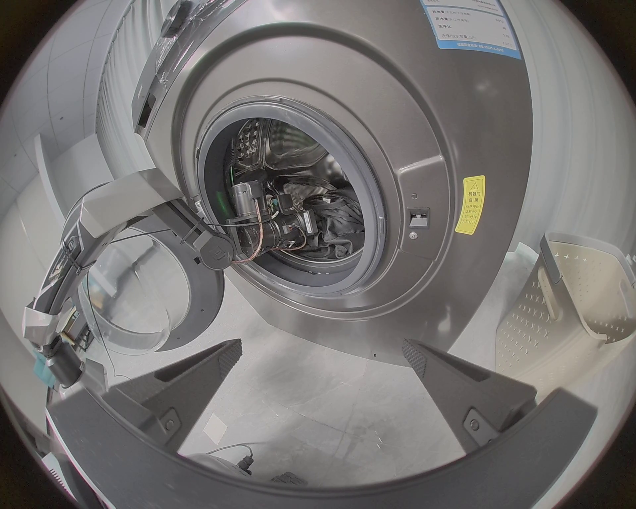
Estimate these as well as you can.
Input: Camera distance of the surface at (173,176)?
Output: roughly 10.6in
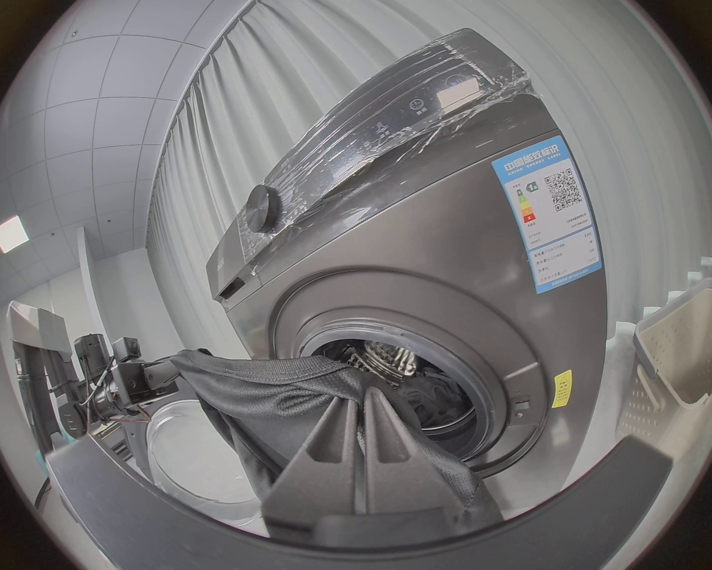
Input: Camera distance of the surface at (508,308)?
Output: roughly 5.5in
